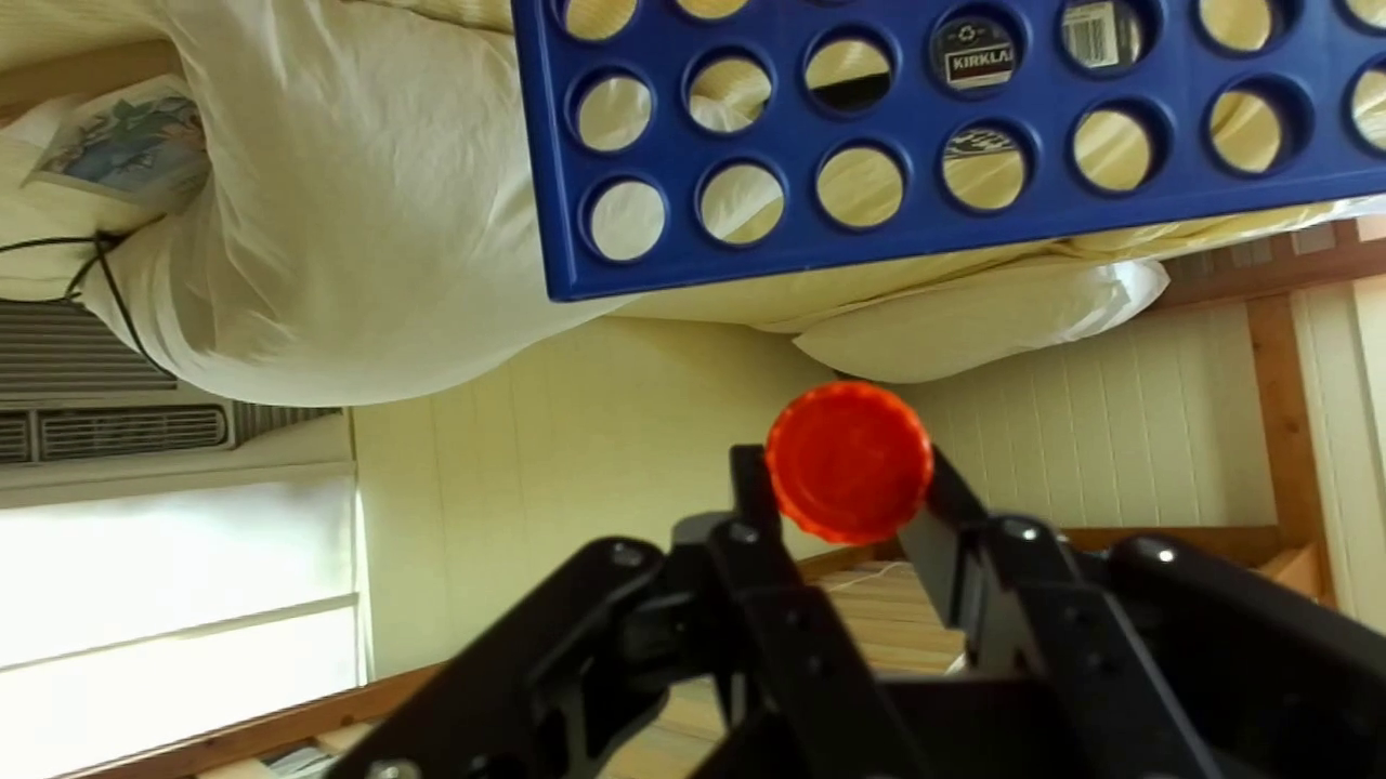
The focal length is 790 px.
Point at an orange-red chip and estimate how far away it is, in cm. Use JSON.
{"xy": [849, 452], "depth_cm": 15.0}
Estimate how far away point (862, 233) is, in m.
0.223
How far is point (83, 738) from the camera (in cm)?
104.6
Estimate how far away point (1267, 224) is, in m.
1.200
